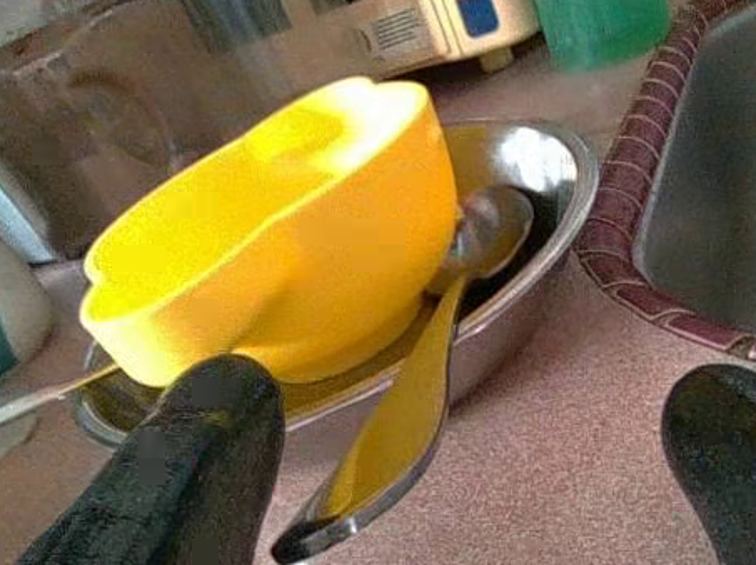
[request] Planning a pinch grasp: is the yellow bowl seen at (x=289, y=252) narrower than the 0.2 metres finger gap?
[reply] yes
